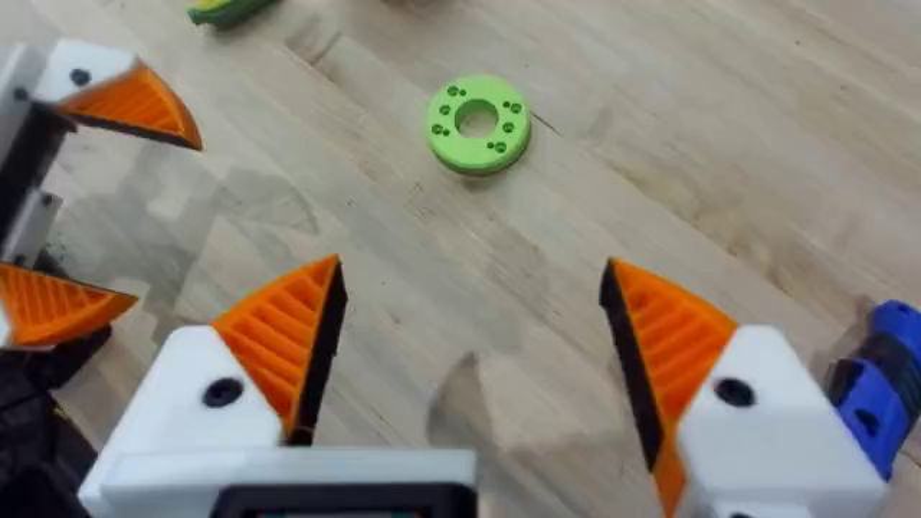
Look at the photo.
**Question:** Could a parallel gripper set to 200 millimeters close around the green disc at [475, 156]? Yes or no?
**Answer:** Yes

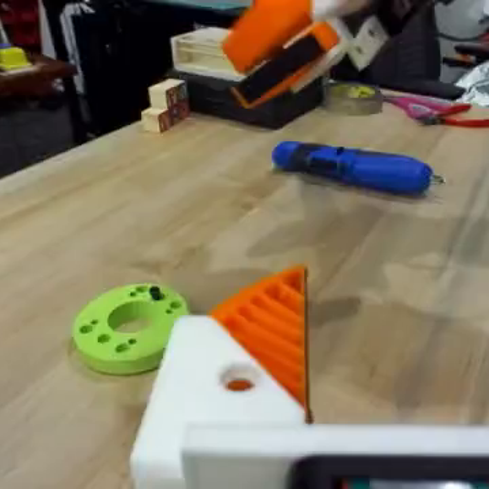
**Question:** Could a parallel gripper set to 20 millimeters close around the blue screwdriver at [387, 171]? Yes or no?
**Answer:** No

